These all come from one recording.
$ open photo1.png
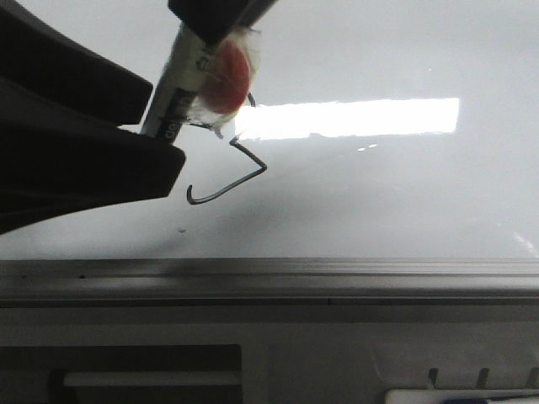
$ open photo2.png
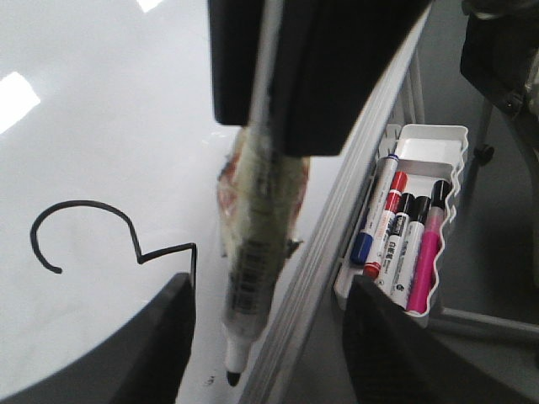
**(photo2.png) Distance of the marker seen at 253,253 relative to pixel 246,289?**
1.3 cm.

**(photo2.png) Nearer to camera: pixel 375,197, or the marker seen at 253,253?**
The marker seen at 253,253.

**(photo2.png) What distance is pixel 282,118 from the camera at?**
9.0 cm.

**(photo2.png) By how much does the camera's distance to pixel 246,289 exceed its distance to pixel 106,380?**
5.0 cm.

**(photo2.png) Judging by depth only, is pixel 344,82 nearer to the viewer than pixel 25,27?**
Yes.

